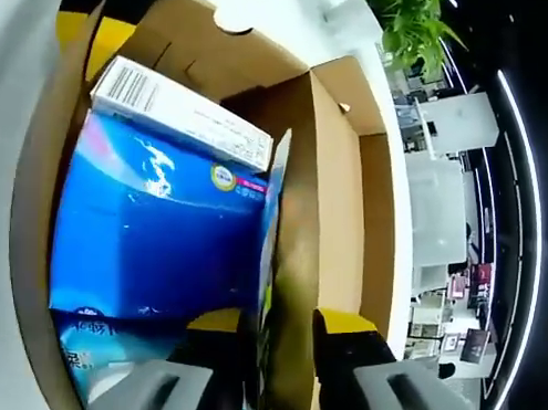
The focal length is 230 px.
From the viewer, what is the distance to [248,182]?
0.151m

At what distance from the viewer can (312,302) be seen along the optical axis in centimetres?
14.3

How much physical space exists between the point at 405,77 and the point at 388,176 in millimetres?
5677

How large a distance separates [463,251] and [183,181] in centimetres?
107.0

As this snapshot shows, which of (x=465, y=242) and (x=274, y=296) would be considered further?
(x=465, y=242)

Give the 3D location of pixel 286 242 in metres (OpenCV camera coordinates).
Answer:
(0.008, 0.026, 0.160)

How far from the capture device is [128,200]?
9.6 cm

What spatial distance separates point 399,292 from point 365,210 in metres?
0.496

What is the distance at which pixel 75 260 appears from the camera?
7.4cm

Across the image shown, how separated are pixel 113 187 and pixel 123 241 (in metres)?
0.026

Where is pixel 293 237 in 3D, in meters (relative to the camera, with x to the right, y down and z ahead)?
(0.014, 0.022, 0.157)

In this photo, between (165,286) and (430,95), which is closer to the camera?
(165,286)

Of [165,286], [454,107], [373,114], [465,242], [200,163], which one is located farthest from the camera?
[454,107]

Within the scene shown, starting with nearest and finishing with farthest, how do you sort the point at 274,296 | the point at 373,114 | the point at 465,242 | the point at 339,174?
the point at 274,296, the point at 339,174, the point at 373,114, the point at 465,242

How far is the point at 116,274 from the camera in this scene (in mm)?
88

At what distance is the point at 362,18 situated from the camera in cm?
39.6

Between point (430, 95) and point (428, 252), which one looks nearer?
point (428, 252)

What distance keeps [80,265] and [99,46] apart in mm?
112

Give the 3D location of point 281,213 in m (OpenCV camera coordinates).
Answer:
(0.006, 0.006, 0.164)

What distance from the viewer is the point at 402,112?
3.326 meters

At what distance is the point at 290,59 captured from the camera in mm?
154

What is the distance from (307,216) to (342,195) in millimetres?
60

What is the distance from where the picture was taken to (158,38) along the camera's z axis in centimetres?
11.6
